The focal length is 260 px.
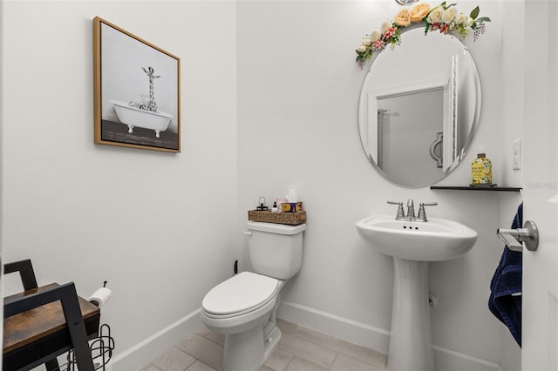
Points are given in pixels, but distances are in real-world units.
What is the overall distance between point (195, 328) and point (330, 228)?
113 centimetres

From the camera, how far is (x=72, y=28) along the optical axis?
45.9 inches

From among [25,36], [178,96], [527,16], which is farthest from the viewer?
[178,96]

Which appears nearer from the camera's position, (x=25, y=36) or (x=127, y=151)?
(x=25, y=36)

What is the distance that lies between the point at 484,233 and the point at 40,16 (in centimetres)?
225

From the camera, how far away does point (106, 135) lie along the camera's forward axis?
1.27 metres

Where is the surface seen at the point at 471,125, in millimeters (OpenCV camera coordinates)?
(990, -307, 1350)

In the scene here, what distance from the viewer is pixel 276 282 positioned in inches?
60.4

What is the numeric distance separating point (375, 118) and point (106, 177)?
1.51 m

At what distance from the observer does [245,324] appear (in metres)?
1.25

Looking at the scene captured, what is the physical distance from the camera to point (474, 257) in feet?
4.49

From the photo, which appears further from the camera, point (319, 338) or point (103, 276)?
point (319, 338)

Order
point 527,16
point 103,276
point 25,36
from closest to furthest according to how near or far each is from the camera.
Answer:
point 527,16 < point 25,36 < point 103,276

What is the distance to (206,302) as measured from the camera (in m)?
1.32

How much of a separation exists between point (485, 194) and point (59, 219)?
79.2 inches

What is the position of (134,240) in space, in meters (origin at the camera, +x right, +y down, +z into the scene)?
(-0.79, 0.30, 1.43)

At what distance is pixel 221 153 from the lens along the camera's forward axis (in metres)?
1.97

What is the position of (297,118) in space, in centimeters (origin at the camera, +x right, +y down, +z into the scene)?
(13, -47, 184)

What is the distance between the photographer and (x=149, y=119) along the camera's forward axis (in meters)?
1.46

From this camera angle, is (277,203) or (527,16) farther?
(277,203)

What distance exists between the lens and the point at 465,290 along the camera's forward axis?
1.39 m

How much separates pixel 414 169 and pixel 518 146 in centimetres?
47

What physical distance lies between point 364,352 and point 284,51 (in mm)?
2052
